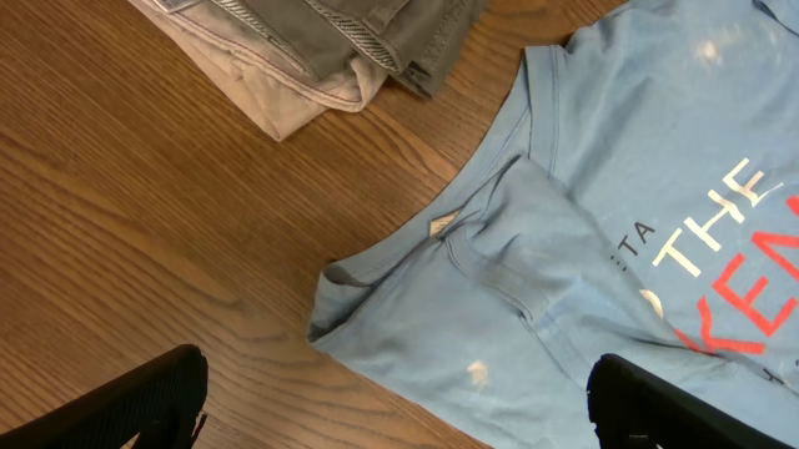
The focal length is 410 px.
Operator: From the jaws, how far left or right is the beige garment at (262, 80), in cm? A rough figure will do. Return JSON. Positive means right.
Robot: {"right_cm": -8}
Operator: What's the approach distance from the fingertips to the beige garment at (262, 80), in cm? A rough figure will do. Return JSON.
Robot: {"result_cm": 19}
